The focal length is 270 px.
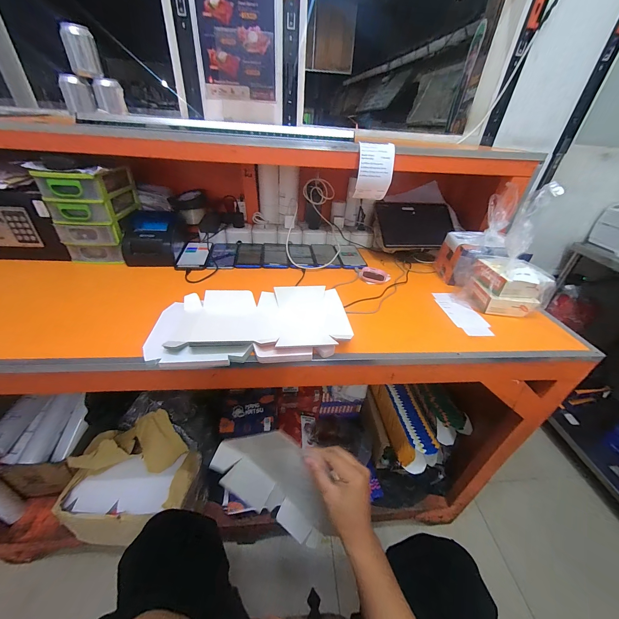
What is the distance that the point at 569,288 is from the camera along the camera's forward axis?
1.291 meters

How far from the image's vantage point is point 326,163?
0.662 meters

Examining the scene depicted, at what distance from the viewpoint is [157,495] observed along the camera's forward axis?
766 millimetres

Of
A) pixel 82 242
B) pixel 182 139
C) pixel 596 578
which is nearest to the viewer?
pixel 182 139

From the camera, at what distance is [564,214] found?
1.189 meters

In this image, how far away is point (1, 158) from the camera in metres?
0.636

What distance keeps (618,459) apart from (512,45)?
1.627 meters

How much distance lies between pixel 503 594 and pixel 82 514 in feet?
4.555

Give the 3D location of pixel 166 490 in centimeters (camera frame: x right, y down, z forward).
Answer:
(-41.2, 52.2, 77.8)

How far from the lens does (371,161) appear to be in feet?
2.044

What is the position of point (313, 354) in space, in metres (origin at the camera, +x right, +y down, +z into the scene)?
(0.007, 0.080, 0.477)

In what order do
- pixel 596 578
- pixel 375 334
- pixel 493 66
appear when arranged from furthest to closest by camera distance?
pixel 596 578 → pixel 493 66 → pixel 375 334

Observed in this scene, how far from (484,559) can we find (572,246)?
1.370 metres

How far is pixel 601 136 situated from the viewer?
1.409 metres

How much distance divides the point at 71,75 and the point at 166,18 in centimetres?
29.4

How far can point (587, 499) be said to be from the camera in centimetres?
120.2

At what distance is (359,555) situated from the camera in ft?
1.039

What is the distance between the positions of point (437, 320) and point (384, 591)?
46.7 cm

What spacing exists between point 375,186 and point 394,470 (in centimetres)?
97.8

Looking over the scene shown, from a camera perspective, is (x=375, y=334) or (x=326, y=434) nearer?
(x=375, y=334)

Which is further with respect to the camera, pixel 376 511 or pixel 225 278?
pixel 376 511

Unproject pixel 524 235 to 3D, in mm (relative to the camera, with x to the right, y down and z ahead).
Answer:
(465, -160, 583)

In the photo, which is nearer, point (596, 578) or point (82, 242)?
point (82, 242)
